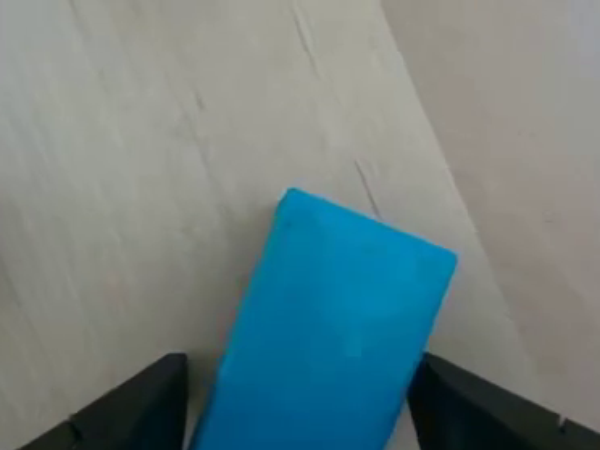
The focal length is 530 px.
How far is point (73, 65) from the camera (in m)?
0.103
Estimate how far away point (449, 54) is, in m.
0.106
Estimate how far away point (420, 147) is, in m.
0.107
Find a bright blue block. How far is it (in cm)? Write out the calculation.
Pixel: (349, 283)
Endpoints: (229, 344), (400, 408)
Span in pixels = √((400 - 229)² + (408 - 344)²) = 183 px
True span ≈ 3.1 cm
Depth = focal length · true span / span in pixels = 530 · 3.1 / 183 = 9.0 cm
